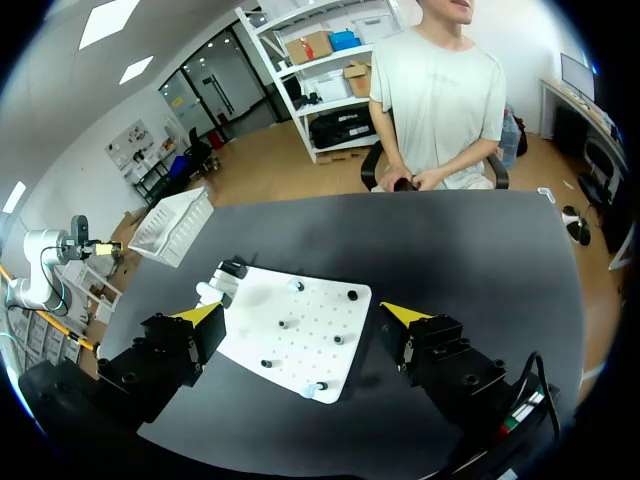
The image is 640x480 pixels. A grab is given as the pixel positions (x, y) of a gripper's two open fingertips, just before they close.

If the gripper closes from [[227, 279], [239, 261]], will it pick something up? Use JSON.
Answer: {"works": true}

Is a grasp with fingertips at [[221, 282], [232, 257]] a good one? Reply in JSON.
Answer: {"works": true}

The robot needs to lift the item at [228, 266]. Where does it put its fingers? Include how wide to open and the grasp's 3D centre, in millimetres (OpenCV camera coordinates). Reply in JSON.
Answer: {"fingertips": [[229, 281], [241, 261]], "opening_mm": 45, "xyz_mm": [-134, 70, 369]}

